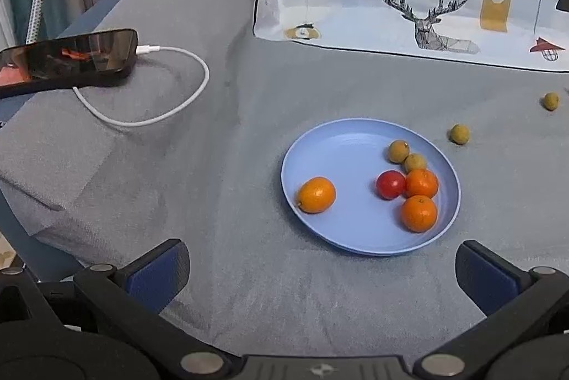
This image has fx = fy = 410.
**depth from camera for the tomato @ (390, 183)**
roughly 428 mm

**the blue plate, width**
roughly 193 mm

